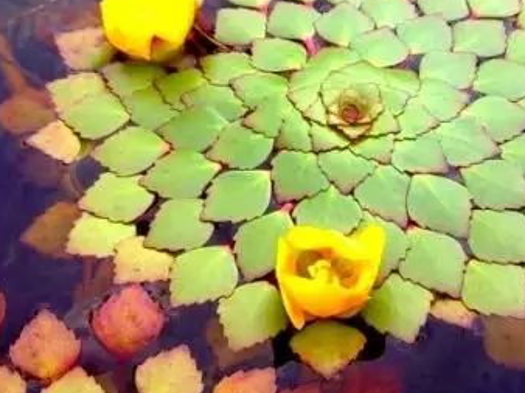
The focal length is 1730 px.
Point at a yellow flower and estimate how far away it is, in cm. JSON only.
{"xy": [326, 271], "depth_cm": 40.9}
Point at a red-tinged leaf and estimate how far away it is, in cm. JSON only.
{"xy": [128, 322], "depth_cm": 41.9}
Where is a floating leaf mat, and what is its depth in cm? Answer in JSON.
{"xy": [356, 137], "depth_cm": 45.0}
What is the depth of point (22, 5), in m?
0.494
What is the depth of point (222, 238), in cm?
43.3
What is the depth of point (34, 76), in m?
0.474
